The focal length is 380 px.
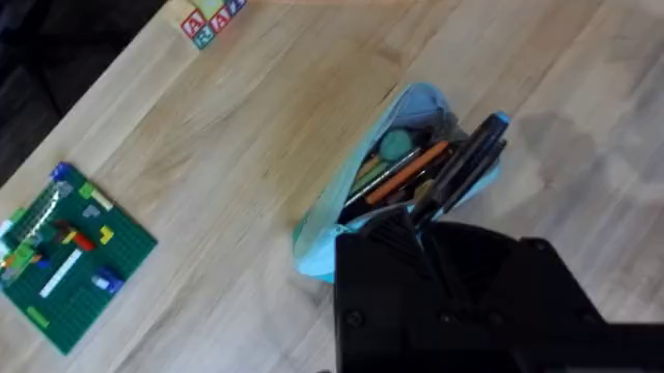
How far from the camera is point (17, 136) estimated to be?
1438 mm

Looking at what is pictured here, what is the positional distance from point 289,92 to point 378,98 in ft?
0.362

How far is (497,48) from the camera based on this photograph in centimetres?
46.3

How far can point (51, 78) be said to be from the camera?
1.433 m

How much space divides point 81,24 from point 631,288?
1832 mm

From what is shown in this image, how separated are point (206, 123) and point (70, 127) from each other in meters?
0.182

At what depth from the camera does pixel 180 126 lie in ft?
1.568

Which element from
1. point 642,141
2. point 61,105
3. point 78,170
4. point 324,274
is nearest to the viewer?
point 324,274

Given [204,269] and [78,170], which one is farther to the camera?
[78,170]

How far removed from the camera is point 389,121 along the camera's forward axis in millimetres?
376

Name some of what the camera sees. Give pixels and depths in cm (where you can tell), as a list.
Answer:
- open blue bag (358, 203): 40.6 cm
- dark pen (469, 159)

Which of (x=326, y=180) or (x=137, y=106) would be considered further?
(x=137, y=106)

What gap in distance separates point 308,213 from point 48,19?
5.408 feet

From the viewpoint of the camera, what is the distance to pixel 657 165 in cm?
42.6

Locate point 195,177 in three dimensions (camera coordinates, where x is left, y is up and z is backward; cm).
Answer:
(16.4, 1.5, -46.5)

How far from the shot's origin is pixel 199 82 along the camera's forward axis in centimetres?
48.7

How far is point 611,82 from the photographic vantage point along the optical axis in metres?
0.446

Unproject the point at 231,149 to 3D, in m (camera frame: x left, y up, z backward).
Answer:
(0.120, 0.050, -0.467)
